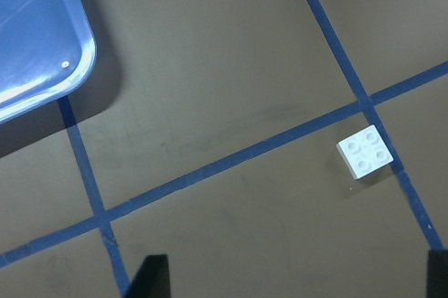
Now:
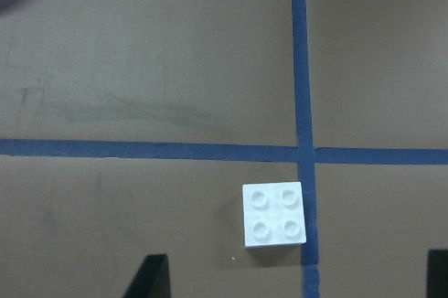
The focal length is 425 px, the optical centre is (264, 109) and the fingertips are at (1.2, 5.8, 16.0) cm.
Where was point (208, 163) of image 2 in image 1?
[306, 137]
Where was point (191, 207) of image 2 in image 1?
[309, 170]
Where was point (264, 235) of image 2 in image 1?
[367, 167]
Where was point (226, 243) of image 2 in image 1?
[341, 182]
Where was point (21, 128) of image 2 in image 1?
[177, 169]
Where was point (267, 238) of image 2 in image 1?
[369, 168]
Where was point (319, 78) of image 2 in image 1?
[350, 45]
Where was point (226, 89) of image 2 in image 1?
[292, 82]
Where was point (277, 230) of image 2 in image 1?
[373, 161]
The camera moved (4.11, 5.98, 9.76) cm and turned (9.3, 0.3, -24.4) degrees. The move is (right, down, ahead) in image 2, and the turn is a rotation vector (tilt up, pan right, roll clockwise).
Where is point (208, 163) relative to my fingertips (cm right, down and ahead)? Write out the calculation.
In image 1: (306, 137)
Lens distortion: small
With the camera's turn undone = (306, 137) rotated by (-9.3, -0.3, 24.4) degrees = (274, 221)
Disparity in x = 274 − 208 = 66 px
Pixels from centre = 274 − 264 = 10 px
Depth = (focal length × move right − pixels from centre × move ahead) / disparity = (425 × 4.11 − 10 × 9.76) / 66 = (1746.75 − 97.6) / 66 = 1649.15 / 66 = 25.0 cm
Right of the camera = (x − centre x) × depth / focal length = (208 − 264) × 25.0 / 425 = -3.3 cm
Down from the camera = (y − centre y) × depth / focal length = (163 − 109) × 25.0 / 425 = 3.2 cm
Offset = (right, down, depth) − fingertips = (-3.3, 3.2, 25.0) − (1.2, 5.8, 16.0) = (-4.5, -2.6, 9.0) cm
Would the fingertips close on that exact spot? no
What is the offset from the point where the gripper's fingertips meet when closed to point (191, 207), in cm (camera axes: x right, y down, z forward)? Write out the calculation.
In image 1: (309, 170)
Lens distortion: small
With the camera's turn undone = (309, 170) rotated by (-9.3, -0.3, 24.4) degrees = (263, 254)
Disparity in x = 263 − 191 = 72 px
Pixels from centre = 263 − 264 = -1 px
Depth = (focal length × move right − pixels from centre × move ahead) / disparity = (425 × 4.11 − (-1) × 9.76) / 72 = (1746.75 − (-9.76)) / 72 = 1756.51 / 72 = 24.4 cm
Right of the camera = (x − centre x) × depth / focal length = (191 − 264) × 24.4 / 425 = -4.2 cm
Down from the camera = (y − centre y) × depth / focal length = (207 − 109) × 24.4 / 425 = 5.6 cm
Offset = (right, down, depth) − fingertips = (-4.2, 5.6, 24.4) − (1.2, 5.8, 16.0) = (-5.4, -0.2, 8.4) cm
Would the fingertips close on that exact spot? no
